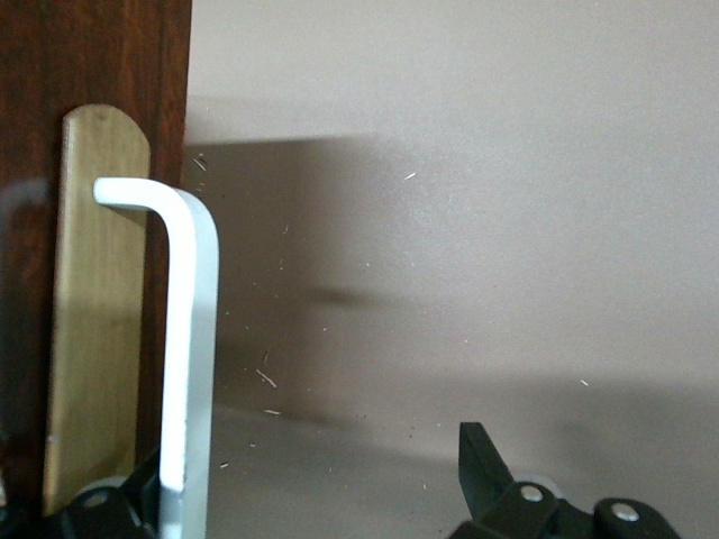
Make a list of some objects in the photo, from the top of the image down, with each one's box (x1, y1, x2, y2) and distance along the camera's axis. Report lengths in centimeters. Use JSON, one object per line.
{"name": "dark brown wooden board", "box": [0, 0, 191, 511], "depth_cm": 10.6}
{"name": "light wooden plate", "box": [44, 104, 149, 513], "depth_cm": 11.5}
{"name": "white handle", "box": [93, 177, 219, 539], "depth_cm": 10.2}

